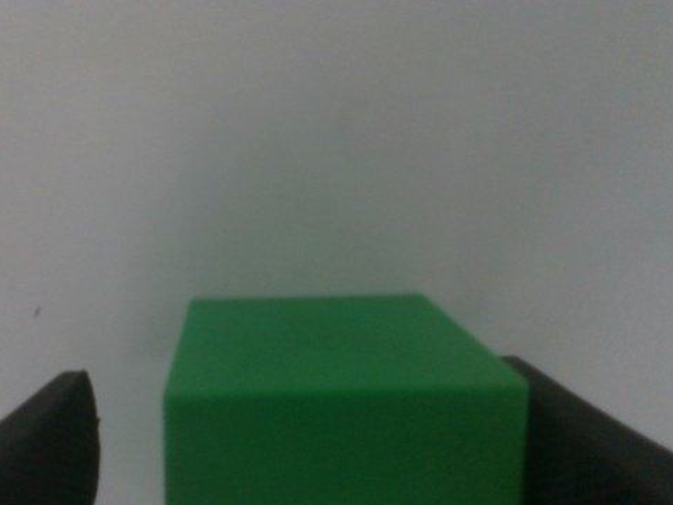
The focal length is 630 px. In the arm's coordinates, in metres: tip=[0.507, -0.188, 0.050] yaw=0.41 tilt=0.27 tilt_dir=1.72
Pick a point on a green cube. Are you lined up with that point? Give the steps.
Green cube: at (341, 401)
Where the gripper would land: (301, 408)
Offset right in the picture ≈ 0.005 m
Offset up in the picture ≈ 0.008 m
Picture right, in the arm's axes = (cos(yaw), sin(yaw)) = (cos(0.41), sin(0.41)) = (0.917, 0.399)
Picture up, in the arm's axes = (-sin(yaw), cos(yaw)) = (-0.399, 0.917)
Move = offset right · picture right + offset up · picture up = 0.005 · (0.917, 0.399) + 0.008 · (-0.399, 0.917) = (0.001, 0.009) m
Goal = tip + move = (0.507, -0.188) + (0.001, 0.009) = (0.508, -0.179) m
Length of the move = √(0.001² + 0.009²) = 0.009 m
Lined up (within 0.02 m)? 0.009 < 0.02, so yes
